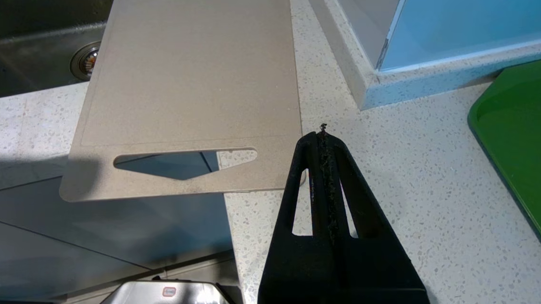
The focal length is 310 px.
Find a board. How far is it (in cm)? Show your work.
Pixel: (193, 76)
Edge pixels: (87, 91), (298, 91)
Size in pixels = 298 - 87 = 211 px
Actual size ≈ 25.2 cm
Depth = focal length · actual size / size in pixels = 310 · 25.2 / 211 = 37.0 cm
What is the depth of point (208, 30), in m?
0.409
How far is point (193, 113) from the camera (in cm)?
35.2
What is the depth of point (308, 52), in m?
0.398
